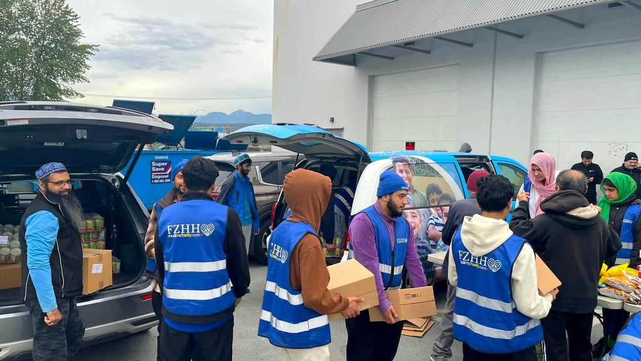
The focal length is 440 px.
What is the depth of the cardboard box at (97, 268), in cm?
352.7
